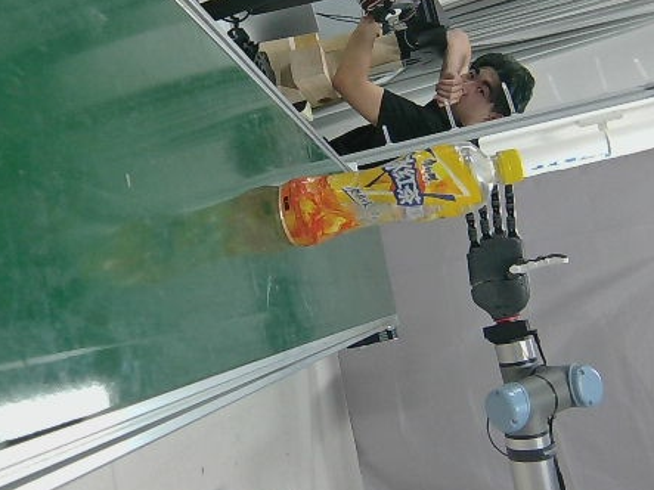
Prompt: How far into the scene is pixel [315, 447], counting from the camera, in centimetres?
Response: Around 134.8 centimetres.

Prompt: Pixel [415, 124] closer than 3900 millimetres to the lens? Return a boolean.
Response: True

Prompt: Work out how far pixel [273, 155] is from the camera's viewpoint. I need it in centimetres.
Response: Around 64.7 centimetres.

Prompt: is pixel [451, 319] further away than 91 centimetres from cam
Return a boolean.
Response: True

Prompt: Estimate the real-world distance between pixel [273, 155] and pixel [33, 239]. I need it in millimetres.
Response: Around 422 millimetres.

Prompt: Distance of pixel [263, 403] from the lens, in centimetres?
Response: Around 109.1 centimetres.

